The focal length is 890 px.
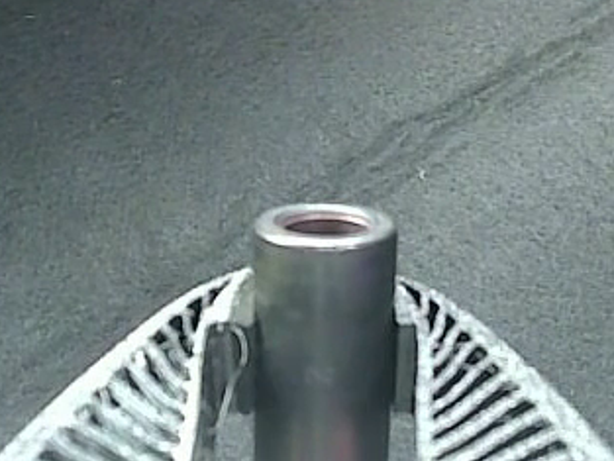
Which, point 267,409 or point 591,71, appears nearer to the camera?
point 267,409

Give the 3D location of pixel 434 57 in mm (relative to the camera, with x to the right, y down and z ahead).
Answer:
(40, -54, 275)

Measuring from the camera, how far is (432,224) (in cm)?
23.8

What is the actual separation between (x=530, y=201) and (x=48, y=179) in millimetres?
141

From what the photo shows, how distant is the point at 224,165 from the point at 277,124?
0.82 inches

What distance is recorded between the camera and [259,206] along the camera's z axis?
25.0 cm

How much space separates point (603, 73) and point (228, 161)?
0.378ft

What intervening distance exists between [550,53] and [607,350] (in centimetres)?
10.1

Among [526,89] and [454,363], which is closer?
[454,363]

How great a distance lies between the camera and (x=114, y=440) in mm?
98

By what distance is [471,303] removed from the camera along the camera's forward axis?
0.732ft

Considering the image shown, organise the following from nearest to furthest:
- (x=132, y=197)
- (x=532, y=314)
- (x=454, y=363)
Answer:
(x=454, y=363) → (x=532, y=314) → (x=132, y=197)

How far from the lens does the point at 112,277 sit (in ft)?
0.80

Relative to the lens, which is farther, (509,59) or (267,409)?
(509,59)

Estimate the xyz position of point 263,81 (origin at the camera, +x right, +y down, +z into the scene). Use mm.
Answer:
(-14, -47, 279)

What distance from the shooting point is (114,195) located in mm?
261

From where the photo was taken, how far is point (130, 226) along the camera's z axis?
0.25m

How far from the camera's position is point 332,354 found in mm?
117

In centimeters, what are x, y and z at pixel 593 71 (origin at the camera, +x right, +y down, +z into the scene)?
(8.6, -4.8, 26.3)

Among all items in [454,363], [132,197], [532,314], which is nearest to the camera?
[454,363]

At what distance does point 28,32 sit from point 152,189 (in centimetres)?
9.2

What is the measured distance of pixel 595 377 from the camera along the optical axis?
0.21 metres

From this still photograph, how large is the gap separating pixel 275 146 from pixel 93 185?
55 millimetres
